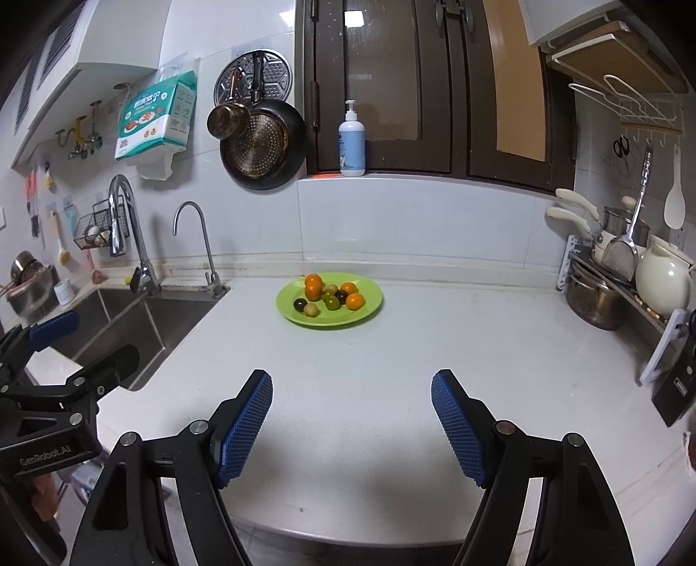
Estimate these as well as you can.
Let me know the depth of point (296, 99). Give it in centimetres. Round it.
Around 48cm.
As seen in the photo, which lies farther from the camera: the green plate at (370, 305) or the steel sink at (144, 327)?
The steel sink.
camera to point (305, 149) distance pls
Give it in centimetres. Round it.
Around 53cm.
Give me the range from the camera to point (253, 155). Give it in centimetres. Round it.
Around 51cm.
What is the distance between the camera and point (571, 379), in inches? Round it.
Around 13in.
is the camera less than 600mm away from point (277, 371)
Yes.
